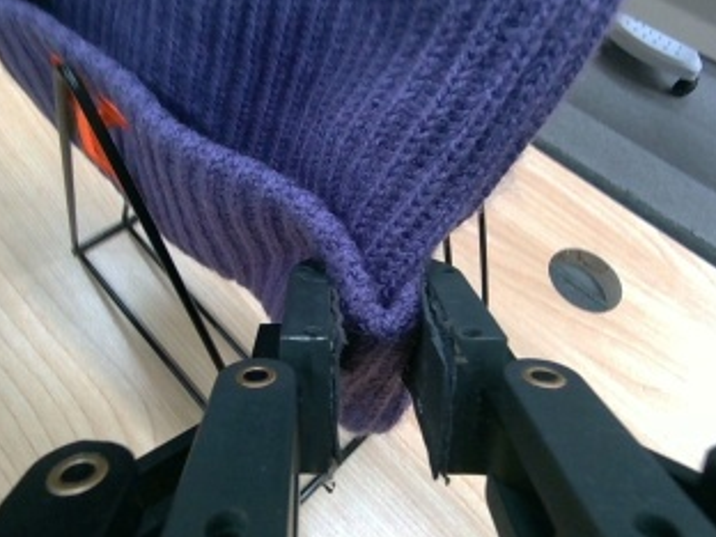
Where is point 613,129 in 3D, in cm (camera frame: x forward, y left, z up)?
(139.9, -69.8, 38.1)

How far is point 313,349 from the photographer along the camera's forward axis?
0.065 metres

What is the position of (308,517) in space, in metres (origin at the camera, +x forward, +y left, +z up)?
(0.230, 0.023, -0.115)

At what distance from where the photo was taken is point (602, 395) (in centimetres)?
29.0

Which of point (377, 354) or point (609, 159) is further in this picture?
point (609, 159)

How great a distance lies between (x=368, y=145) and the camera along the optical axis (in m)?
0.093

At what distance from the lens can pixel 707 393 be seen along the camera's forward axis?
1.000 ft

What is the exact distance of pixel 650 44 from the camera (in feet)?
4.818

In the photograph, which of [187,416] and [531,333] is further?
[531,333]

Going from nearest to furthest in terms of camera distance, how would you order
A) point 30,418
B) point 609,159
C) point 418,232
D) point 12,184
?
1. point 418,232
2. point 30,418
3. point 12,184
4. point 609,159

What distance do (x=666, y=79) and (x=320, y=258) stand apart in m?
1.860

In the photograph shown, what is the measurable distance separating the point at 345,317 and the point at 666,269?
13.66 inches

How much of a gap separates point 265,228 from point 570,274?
295mm

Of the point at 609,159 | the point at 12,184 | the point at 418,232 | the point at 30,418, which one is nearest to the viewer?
the point at 418,232

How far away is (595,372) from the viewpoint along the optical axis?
0.298 metres

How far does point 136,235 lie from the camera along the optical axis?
0.292 meters

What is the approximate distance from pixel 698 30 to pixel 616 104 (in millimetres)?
401

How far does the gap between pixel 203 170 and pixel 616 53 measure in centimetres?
186.9

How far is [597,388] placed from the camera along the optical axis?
11.50 inches

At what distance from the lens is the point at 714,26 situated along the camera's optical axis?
1.041 m

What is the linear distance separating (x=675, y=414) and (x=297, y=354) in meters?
0.305

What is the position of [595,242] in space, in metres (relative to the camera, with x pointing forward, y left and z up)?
(0.357, -0.165, 0.018)

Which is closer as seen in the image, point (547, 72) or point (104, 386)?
point (547, 72)
